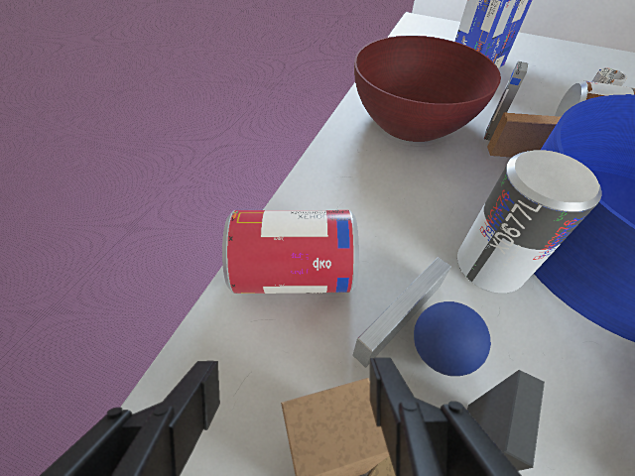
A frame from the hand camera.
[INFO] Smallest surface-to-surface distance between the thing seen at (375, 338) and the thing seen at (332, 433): 0.042 m
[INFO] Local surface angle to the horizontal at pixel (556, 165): 0°
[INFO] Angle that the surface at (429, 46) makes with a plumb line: 8°
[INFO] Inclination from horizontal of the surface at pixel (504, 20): 90°
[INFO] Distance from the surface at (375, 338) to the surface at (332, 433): 0.109 m
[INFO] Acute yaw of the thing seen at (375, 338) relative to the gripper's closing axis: 44°
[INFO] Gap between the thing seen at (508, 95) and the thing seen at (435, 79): 0.011 m
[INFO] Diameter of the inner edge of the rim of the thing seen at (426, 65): 0.178 m
